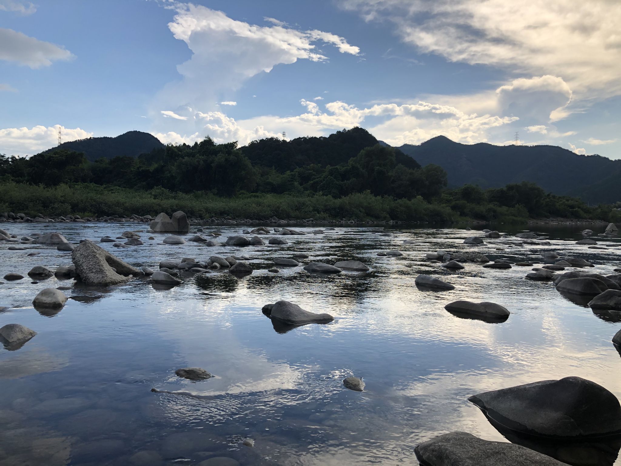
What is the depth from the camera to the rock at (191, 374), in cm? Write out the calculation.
Edge pixels: (175, 373), (211, 374)
Physical size across the view ≈ 33.3 cm
Apparent size = sqrt((211 - 175)^2 + (374 - 373)^2) = 36 px
Focal length ≈ 440 px
Distance = focal length * physical size / apparent size = 440 * 33.3 / 36 = 407.0 cm
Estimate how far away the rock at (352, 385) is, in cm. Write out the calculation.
Edge pixels: (342, 381), (364, 386)
Physical size across the view ≈ 20.3 cm
Apparent size = sqrt((364 - 342)^2 + (386 - 381)^2) = 23 px
Distance = focal length * physical size / apparent size = 440 * 20.3 / 23 = 388.3 cm
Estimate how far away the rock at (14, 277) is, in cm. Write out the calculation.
Edge pixels: (3, 277), (24, 277)
Physical size across the view ≈ 42.8 cm
Apparent size = 24 - 3 = 21 px
Distance = focal length * physical size / apparent size = 440 * 42.8 / 21 = 896.8 cm
